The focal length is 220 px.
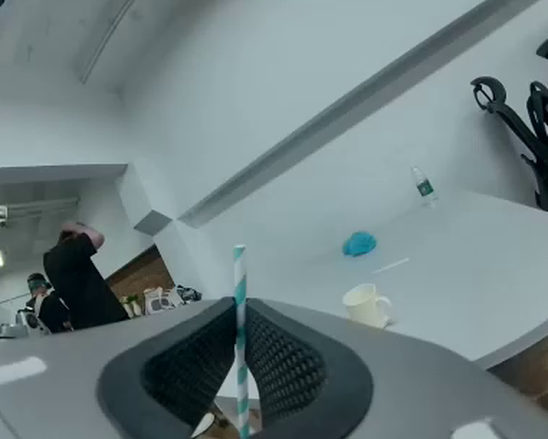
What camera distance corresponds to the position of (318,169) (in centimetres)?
141.0

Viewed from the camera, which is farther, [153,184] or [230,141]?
[153,184]

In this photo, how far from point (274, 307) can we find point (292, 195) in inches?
56.36

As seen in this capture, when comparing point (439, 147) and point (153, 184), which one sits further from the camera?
point (153, 184)

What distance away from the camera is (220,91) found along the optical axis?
139.3cm

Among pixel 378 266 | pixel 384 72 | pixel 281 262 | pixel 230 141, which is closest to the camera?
pixel 378 266

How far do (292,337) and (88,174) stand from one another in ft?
6.996

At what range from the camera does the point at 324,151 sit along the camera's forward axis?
1374 mm

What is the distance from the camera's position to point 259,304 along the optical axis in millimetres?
105

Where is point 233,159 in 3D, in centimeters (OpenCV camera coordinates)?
(-27.9, -42.5, 147.0)

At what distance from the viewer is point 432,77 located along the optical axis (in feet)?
3.370

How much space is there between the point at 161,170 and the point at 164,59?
105.1cm

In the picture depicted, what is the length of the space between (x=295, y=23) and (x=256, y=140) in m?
0.832

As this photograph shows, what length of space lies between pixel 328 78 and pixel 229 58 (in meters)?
0.755

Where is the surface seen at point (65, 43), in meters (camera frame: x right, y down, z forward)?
(-1.893, -1.603, 1.072)

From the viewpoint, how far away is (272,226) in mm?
1619

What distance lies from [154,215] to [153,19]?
182.4 cm

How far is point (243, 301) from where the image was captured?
111 millimetres

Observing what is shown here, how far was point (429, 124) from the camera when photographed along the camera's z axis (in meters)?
1.107

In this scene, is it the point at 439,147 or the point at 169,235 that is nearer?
the point at 439,147

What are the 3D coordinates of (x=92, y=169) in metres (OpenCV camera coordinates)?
(-1.506, -0.396, 1.417)

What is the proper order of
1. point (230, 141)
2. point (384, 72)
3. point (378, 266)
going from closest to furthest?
point (378, 266)
point (384, 72)
point (230, 141)

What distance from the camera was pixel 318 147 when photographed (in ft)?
4.528
